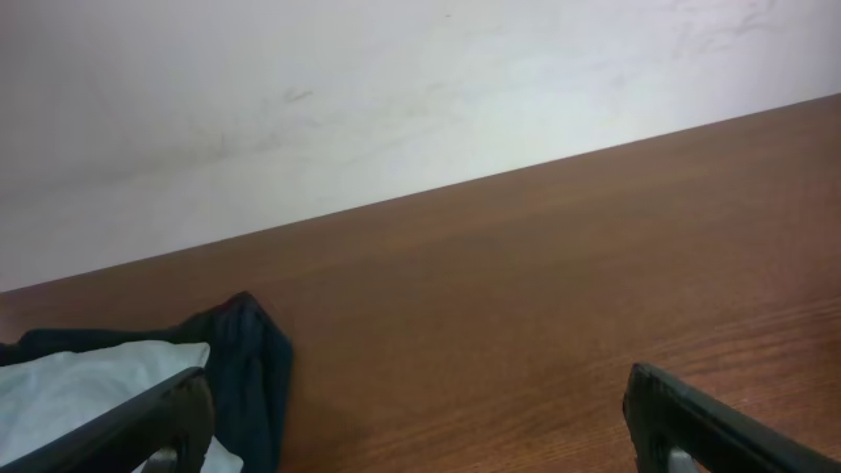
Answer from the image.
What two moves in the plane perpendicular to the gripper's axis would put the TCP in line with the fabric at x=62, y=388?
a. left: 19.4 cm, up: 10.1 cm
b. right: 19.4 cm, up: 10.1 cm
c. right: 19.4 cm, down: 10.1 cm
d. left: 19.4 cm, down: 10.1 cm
d.
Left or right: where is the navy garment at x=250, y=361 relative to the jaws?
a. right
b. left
b.
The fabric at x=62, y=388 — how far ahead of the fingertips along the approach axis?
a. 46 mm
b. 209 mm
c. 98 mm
c.
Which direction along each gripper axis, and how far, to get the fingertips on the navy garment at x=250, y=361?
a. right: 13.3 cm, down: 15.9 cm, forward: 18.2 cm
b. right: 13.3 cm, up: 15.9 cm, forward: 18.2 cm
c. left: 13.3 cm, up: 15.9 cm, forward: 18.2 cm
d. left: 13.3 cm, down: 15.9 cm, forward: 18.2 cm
d.
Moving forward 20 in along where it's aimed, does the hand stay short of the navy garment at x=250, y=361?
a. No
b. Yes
a.
